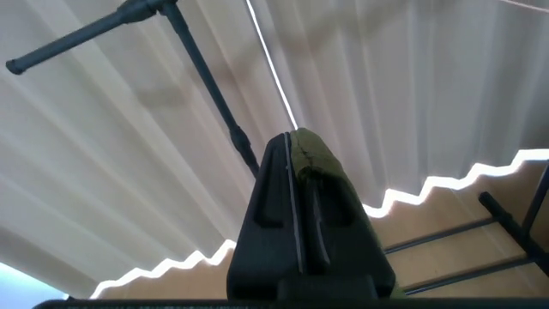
**Question:** Say which is more distant from the camera: pixel (406, 39) or pixel (225, 214).
**Answer:** Pixel (225, 214) lies farther out.

**Question:** At what distance from the camera does pixel (397, 196) appear? Round it.
**Answer:** About 122 centimeters from the camera.

**Question:** Q: distance between pixel (97, 99) and pixel (109, 182)? Round it.
**Answer:** Just about 34 centimeters.

**Question:** Between pixel (225, 214) and pixel (397, 196), how far is it? Round it.
**Answer:** roughly 75 centimeters

**Question:** So how far away from us is pixel (45, 46) in this picture? Round it.
**Answer:** I'd say 45 centimeters.

